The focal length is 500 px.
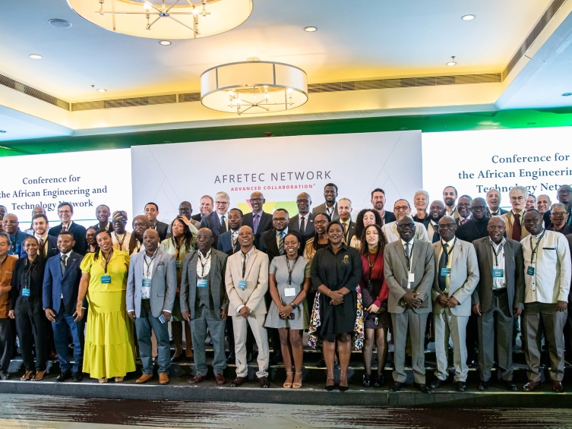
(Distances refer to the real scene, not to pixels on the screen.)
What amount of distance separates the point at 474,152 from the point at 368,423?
5.34 metres

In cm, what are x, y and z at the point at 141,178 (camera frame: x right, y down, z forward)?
(-257, -65, 896)

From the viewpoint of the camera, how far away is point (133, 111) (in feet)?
30.2

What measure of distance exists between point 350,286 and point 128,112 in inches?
249

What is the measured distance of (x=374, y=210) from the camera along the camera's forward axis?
526 centimetres

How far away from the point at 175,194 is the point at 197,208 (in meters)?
0.46

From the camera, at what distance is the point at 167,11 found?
14.5 ft

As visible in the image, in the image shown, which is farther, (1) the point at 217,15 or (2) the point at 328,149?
(2) the point at 328,149

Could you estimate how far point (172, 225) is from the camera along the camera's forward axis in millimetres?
5638

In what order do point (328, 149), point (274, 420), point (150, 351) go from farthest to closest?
point (328, 149), point (150, 351), point (274, 420)

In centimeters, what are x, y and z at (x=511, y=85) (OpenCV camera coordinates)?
(321, -184, 696)

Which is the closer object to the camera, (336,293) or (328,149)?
(336,293)

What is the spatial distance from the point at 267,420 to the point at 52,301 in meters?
2.68

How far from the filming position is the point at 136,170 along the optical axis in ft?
29.5

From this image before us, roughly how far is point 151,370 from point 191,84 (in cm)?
518

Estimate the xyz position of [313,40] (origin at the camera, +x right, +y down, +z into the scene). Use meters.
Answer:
(0.37, -2.36, 6.73)

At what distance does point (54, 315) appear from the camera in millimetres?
5374

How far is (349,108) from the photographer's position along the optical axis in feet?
27.4

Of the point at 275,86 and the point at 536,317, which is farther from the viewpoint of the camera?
the point at 275,86

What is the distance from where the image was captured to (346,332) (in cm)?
465

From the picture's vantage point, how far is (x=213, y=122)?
8.89 m

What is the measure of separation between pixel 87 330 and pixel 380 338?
3.05 metres

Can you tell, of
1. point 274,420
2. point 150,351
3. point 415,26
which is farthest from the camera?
point 415,26
